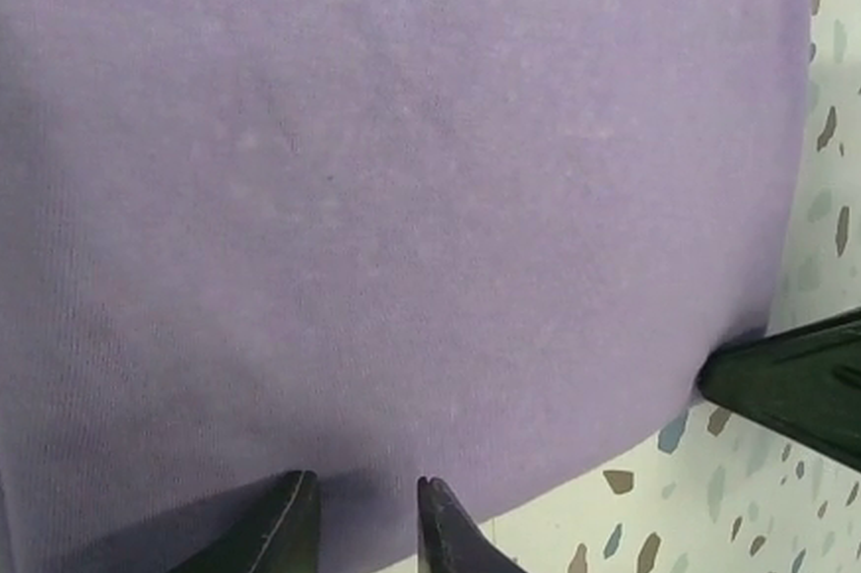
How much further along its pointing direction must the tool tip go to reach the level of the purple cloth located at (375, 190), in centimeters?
4.1

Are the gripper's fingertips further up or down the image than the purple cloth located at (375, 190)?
Down

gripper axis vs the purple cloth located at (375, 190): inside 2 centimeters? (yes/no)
No

